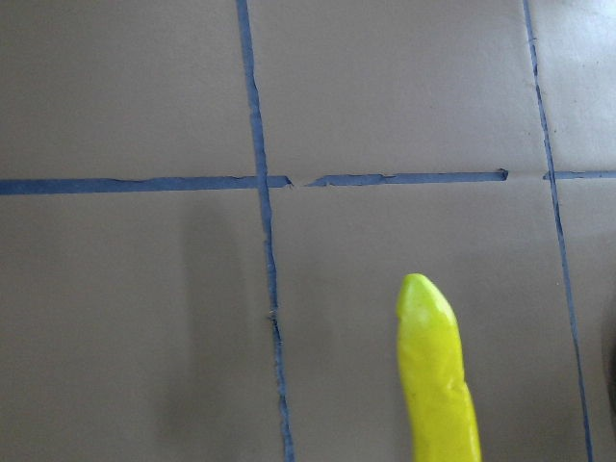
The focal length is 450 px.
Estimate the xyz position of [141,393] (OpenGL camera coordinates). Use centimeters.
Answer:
(-11.4, -10.9, -30.6)

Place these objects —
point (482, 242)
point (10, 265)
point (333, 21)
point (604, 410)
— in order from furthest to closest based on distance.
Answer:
1. point (604, 410)
2. point (482, 242)
3. point (333, 21)
4. point (10, 265)

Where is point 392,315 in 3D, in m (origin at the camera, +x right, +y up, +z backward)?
(0.078, -0.076, -0.417)

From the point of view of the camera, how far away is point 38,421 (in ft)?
0.904

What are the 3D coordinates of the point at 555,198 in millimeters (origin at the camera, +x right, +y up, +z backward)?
(311, 44, -563)

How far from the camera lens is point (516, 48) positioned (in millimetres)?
559

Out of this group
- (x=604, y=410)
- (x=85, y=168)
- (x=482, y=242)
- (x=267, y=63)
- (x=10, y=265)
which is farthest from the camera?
(x=604, y=410)

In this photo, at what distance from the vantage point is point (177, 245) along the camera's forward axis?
32.9 centimetres

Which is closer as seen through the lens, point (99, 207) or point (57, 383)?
point (57, 383)

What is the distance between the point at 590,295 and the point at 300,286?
423 millimetres

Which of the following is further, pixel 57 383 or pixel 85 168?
pixel 85 168

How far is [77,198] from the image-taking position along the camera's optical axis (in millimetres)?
300

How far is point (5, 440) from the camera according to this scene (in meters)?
0.266

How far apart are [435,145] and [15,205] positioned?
0.377 meters

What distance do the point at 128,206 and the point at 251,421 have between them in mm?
184

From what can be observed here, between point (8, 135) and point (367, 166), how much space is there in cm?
28.3

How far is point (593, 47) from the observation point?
2.140 feet

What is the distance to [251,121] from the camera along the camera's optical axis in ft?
1.212

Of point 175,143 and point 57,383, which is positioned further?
point 175,143

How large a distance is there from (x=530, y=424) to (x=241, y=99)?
457 mm

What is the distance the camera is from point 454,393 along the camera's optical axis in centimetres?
22.8

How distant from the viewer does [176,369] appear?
0.319m

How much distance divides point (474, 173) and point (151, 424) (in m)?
0.398
